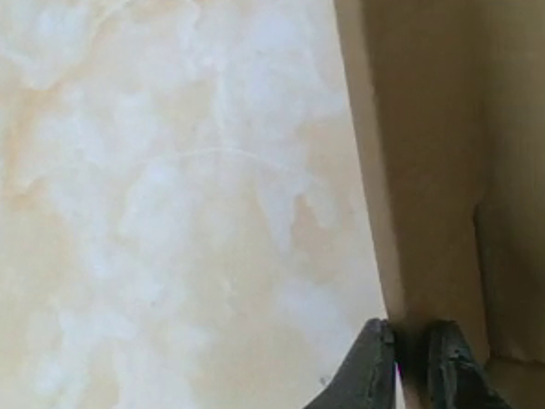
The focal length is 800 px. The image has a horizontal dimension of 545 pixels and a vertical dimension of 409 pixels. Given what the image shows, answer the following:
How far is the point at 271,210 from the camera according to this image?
0.205m

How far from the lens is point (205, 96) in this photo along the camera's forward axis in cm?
22.0

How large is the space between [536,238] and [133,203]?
0.119 m

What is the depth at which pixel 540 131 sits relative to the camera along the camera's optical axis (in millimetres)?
148

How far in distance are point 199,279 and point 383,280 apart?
0.276 ft

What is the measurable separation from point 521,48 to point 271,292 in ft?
0.292

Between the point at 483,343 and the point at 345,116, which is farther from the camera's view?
the point at 345,116

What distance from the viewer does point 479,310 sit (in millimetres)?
155

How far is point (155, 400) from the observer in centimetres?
21.8

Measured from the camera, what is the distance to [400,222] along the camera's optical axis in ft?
0.451

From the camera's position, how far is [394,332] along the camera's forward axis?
0.136 m

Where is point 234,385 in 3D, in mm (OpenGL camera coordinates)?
(-9, -46, -206)

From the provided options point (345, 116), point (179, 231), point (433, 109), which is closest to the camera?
point (433, 109)

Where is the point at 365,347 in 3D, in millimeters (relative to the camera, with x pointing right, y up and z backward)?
(15, -23, -129)

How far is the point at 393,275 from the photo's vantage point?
138 millimetres

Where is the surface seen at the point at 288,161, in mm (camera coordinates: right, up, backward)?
(5, 11, -205)

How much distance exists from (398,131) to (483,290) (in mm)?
41

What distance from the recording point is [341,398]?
10.4 cm

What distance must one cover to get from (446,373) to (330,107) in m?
0.100

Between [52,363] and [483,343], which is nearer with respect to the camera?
[483,343]

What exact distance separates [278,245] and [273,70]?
0.045 meters

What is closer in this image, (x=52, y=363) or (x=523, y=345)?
(x=523, y=345)

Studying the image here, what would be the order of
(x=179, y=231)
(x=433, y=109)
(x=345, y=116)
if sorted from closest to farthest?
1. (x=433, y=109)
2. (x=345, y=116)
3. (x=179, y=231)
